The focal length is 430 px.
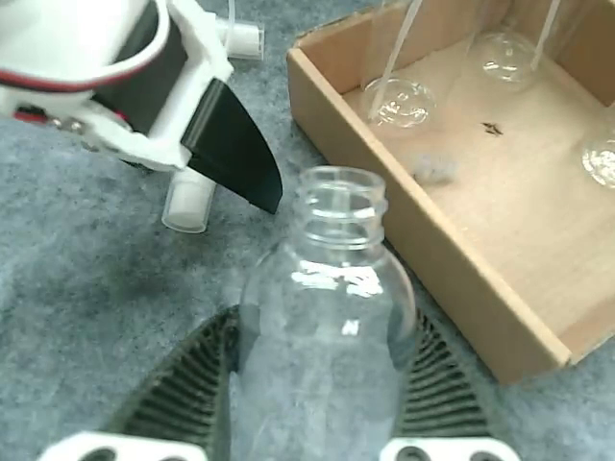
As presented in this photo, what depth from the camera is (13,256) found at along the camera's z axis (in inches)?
6.94

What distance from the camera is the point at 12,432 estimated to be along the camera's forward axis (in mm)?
148

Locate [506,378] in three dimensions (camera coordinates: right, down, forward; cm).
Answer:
(6.7, 5.2, 15.5)

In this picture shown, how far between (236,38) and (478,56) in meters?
0.130

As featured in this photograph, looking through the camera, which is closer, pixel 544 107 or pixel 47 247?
pixel 47 247

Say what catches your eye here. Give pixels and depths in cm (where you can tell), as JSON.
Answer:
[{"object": "cardboard box", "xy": [424, 231], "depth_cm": 15.4}, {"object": "clear bottle", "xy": [332, 288]}]

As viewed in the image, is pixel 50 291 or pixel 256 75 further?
pixel 256 75

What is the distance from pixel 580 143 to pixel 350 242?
0.182m

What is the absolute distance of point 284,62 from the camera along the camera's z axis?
0.233m

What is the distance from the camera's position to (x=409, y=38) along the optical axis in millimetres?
217

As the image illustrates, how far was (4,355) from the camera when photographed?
159 mm

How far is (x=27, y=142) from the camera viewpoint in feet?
0.660

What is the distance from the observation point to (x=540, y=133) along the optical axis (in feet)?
0.713

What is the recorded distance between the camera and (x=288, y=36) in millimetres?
241

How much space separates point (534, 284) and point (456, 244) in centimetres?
6.3

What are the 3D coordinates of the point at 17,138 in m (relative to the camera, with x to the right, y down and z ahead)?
(-0.140, -0.043, 0.202)

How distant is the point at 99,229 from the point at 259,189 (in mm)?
78
